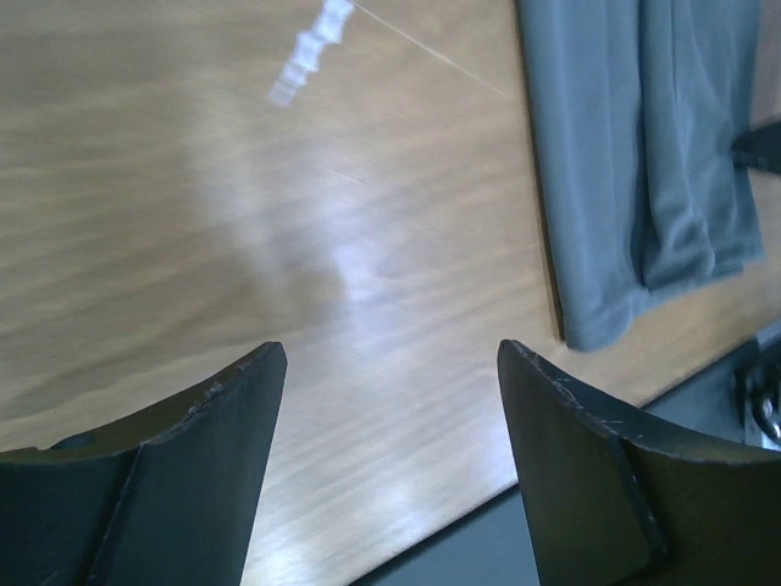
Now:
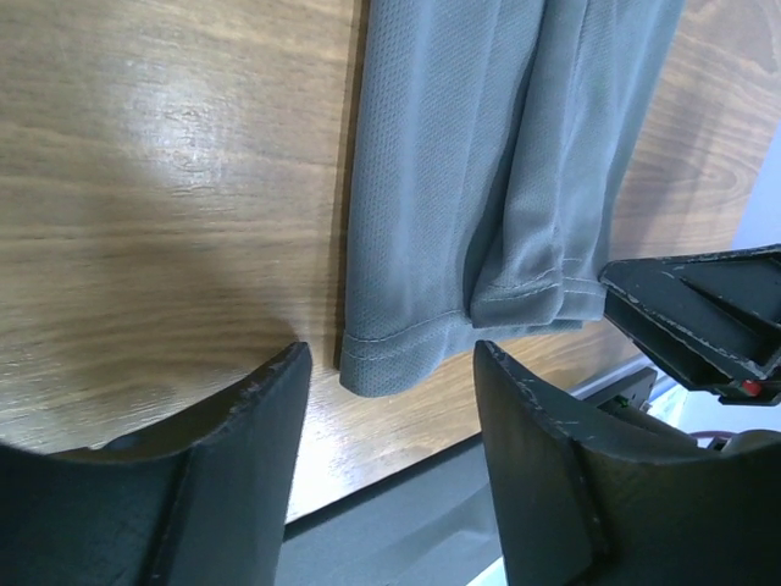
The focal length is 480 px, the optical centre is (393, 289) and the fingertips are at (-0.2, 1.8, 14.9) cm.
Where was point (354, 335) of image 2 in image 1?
[570, 314]
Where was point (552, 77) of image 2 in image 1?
[660, 112]
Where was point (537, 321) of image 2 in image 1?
[699, 277]
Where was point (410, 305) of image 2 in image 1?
[600, 288]
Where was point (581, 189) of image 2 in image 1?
[708, 169]
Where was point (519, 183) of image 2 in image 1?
[656, 188]
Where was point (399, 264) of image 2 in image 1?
[587, 265]
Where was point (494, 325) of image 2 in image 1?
[666, 286]
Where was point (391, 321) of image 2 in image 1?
[590, 301]
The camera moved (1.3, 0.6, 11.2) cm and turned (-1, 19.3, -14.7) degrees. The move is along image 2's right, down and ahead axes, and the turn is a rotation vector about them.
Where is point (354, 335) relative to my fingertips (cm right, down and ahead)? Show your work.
Same point in image 1: (570, 314)
Lens distortion: small, but the parallax is too slight for a reliable depth
Estimated depth ≈ 15.4 cm
Right of the camera = (x − centre x) × depth / focal length = (354 − 393) × 15.4 / 480 = -1.3 cm
Down from the camera = (y − centre y) × depth / focal length = (335 − 289) × 15.4 / 480 = 1.5 cm
From the fingertips = (right, down, depth) − fingertips = (-1.3, 1.5, 15.4) − (-0.2, 1.8, 14.9) = (-1.1, -0.3, 0.5) cm
Between the fingers? maybe
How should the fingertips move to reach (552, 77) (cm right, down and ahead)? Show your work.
Same point in image 1: (660, 112)
Lens distortion: small
With the camera's turn undone = (660, 112) rotated by (1, -19.3, 14.7) degrees = (509, 171)
Disparity in y = 171 − 77 = 94 px
Pixels from centre = 171 − 289 = -118 px
Depth = (focal length × move down − pixels from centre × move ahead) / disparity = (480 × 0.6 − (-118) × 11.2) / 94 = (288 − (-1321.6)) / 94 = 1609.6 / 94 = 17.1 cm
Right of the camera = (x − centre x) × depth / focal length = (552 − 393) × 17.1 / 480 = 5.7 cm
Down from the camera = (y − centre y) × depth / focal length = (77 − 289) × 17.1 / 480 = -7.6 cm
From the fingertips = (right, down, depth) − fingertips = (5.7, -7.6, 17.1) − (-0.2, 1.8, 14.9) = (5.9, -9.4, 2.2) cm
Between the fingers? no
